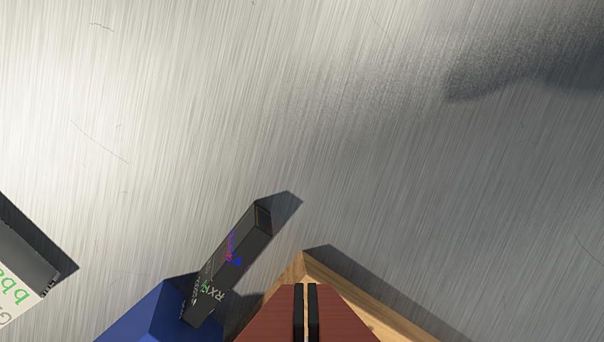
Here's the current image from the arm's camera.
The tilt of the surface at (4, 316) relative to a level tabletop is 0°.
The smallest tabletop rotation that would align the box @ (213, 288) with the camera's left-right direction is 52°.
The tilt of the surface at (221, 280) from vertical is 90°.
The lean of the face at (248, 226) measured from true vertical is 1°.
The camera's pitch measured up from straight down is 20°.
